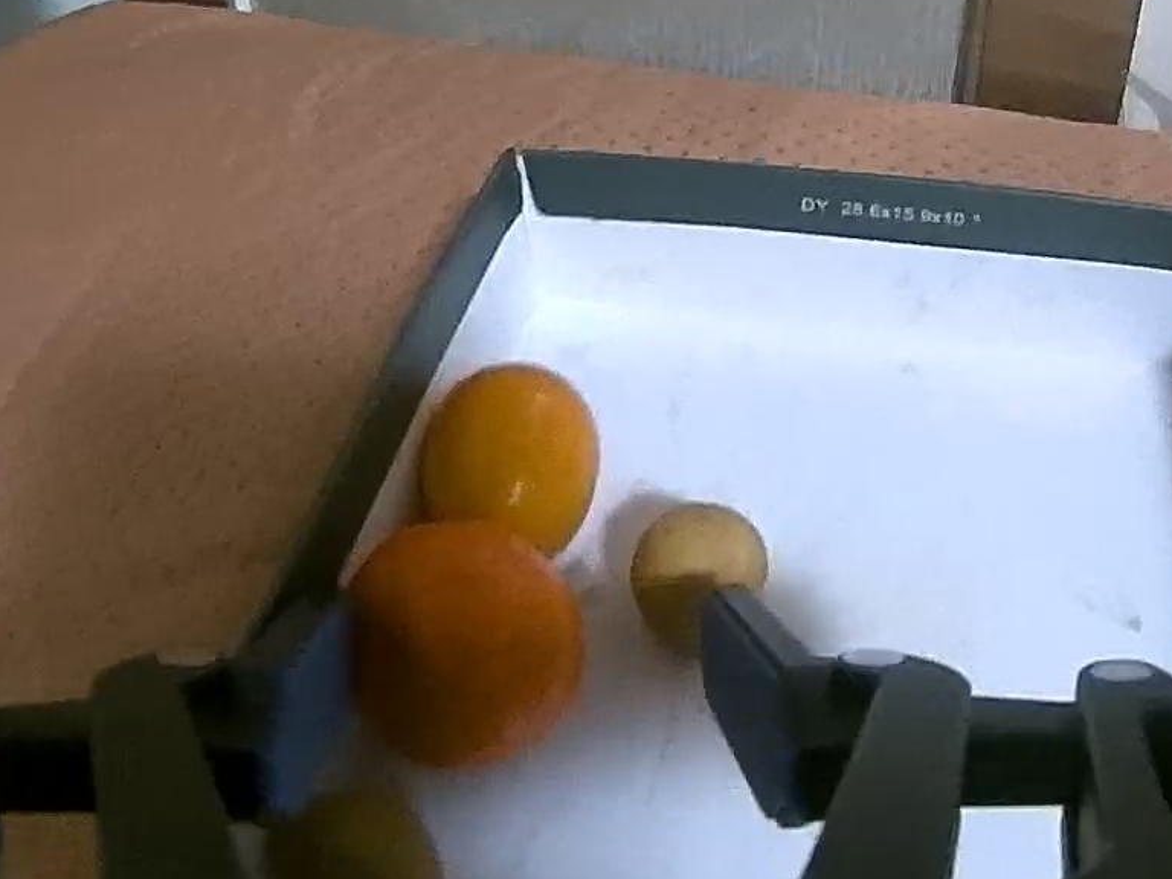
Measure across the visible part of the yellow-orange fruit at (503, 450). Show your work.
True span ≈ 3.2 cm
Endpoints: (425, 430), (599, 476)
Span in the image = √((599 − 425)² + (476 − 430)²) = 180 px
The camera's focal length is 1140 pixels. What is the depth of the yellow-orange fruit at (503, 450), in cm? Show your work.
Distance from the camera = focal length × true span ÷ span in the image = 1140 × 3.2 ÷ 180 = 20.3 cm
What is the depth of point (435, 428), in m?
0.200
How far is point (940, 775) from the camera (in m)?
0.073
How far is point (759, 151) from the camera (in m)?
0.294
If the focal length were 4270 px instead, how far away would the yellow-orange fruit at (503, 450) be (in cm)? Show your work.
Distance from the camera = focal length × true span ÷ span in the image = 4270 × 3.2 ÷ 180 = 75.9 cm
